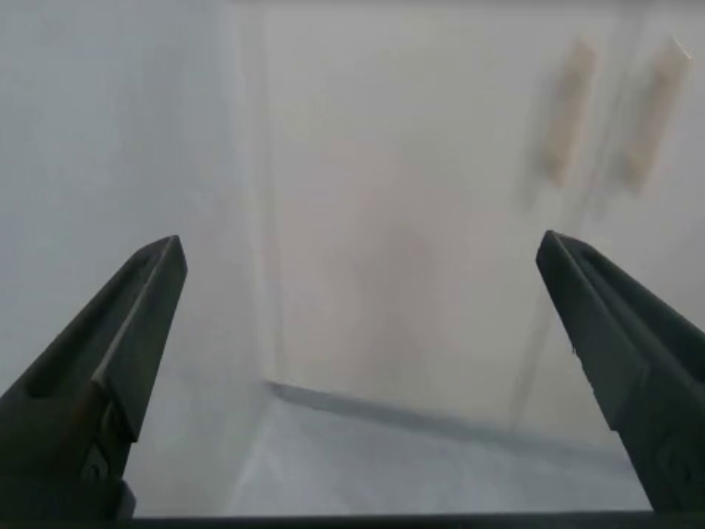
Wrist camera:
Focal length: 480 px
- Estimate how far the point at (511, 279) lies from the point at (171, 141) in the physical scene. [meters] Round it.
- Roughly 0.46 m.
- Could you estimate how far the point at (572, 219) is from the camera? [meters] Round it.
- The depth is 0.60 m.
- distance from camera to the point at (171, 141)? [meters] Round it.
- Close to 0.49 m.
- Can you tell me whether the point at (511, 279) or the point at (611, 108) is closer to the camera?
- The point at (611, 108) sits closer.
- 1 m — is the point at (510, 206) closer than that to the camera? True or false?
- True
